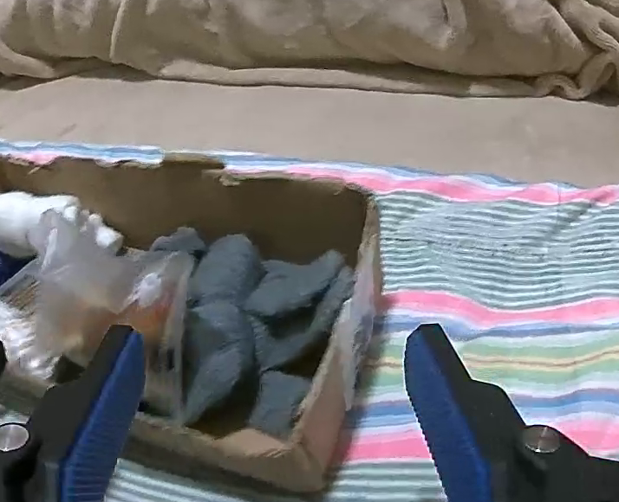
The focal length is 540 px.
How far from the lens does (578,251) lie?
27.6cm

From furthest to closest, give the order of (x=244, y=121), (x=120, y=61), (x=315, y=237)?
1. (x=120, y=61)
2. (x=244, y=121)
3. (x=315, y=237)

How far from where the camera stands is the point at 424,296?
27.2 centimetres

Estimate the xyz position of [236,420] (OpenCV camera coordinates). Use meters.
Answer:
(-0.032, 0.077, 0.231)

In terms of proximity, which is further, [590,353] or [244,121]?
[244,121]

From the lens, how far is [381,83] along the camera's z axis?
43.6 cm

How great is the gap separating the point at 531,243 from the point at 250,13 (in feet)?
1.007

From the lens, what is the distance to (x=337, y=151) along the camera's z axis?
1.302ft

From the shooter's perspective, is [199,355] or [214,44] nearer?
[199,355]

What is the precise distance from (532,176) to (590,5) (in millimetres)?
154

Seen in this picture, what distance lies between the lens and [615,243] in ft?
0.888

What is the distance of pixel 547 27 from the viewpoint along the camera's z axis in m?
0.365

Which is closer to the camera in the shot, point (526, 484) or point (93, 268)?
point (526, 484)

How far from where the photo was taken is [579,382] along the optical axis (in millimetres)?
211

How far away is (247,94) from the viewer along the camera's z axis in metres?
0.464

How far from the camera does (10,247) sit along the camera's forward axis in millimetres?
291

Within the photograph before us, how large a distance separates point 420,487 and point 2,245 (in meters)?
0.269

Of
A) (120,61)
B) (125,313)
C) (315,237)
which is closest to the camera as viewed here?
(125,313)

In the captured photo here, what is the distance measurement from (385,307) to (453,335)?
0.125 ft

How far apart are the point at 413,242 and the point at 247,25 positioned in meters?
0.266

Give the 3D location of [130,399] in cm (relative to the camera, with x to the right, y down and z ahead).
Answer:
(-3.9, 3.3, 11.0)

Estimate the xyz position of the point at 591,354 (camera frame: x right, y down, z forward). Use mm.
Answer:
(132, 51, 222)

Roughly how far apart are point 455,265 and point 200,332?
0.142 m
